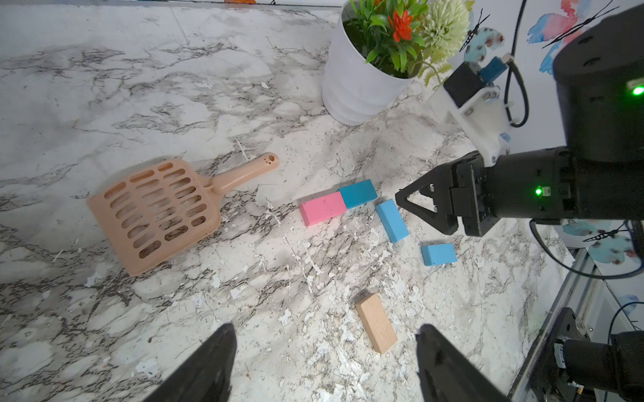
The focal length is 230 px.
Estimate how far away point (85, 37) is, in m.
0.270
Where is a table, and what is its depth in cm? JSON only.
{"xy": [139, 87], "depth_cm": 27.5}
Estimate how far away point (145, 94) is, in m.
0.275
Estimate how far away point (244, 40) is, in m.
0.359
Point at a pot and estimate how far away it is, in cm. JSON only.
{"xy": [355, 87], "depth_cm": 30.3}
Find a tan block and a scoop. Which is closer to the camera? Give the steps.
Tan block: pixel (376, 322), depth ~ 27.9 cm
Scoop: pixel (157, 212), depth ~ 22.2 cm
Depths: 22.2 < 27.9
Answer: scoop
